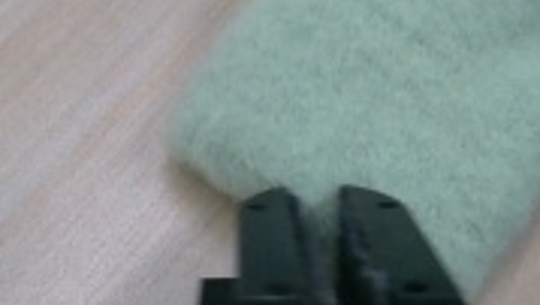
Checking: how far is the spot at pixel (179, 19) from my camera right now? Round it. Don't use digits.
fourteen centimetres
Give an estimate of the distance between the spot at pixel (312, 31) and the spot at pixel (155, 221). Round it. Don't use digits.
four centimetres
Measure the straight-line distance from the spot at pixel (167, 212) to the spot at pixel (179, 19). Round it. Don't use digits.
four centimetres
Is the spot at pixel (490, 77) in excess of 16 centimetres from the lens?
nope
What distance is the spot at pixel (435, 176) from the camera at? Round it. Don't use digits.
ten centimetres
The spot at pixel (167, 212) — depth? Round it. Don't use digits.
twelve centimetres
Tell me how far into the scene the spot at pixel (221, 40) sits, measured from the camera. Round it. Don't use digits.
twelve centimetres
